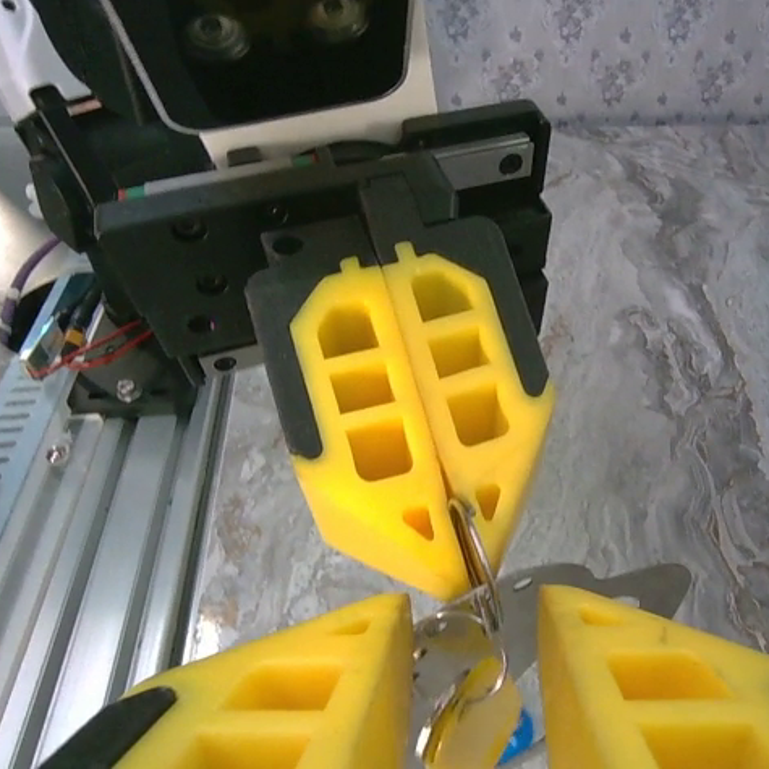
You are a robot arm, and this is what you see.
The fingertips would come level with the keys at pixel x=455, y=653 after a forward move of 0.9 cm.
